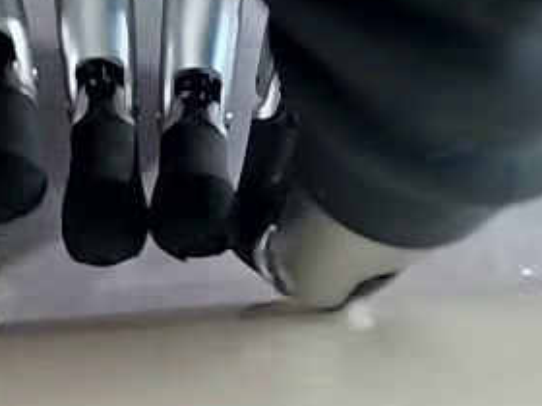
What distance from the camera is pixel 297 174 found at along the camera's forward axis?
9.7cm

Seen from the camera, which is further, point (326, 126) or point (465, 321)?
point (465, 321)

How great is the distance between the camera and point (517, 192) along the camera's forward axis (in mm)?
76

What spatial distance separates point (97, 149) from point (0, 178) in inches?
1.05

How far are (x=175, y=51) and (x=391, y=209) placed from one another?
0.072 m

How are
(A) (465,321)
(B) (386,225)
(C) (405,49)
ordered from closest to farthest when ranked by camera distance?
(C) (405,49) → (B) (386,225) → (A) (465,321)

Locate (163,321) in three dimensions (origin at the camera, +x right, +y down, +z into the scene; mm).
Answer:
(-21, 24, 119)

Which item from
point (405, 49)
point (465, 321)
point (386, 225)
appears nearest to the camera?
point (405, 49)

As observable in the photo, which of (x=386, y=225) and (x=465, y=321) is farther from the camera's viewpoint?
(x=465, y=321)

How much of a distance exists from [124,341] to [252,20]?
0.085 m

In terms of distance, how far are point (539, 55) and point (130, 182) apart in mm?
92

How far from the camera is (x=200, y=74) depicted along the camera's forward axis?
139 mm

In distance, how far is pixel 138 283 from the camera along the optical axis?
0.510ft

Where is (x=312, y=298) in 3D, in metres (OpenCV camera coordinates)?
(0.007, 0.018, 0.116)

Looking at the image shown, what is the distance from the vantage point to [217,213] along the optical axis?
0.129m

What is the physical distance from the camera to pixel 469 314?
0.124 meters

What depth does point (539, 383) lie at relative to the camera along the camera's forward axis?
0.372 ft

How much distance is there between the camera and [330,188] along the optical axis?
0.289 ft

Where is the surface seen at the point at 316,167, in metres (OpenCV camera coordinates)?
(0.006, -0.005, 0.088)

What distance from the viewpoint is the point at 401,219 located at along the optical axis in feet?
0.282

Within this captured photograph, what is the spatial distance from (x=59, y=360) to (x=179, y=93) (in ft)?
0.220

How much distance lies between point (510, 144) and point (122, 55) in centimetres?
9.3
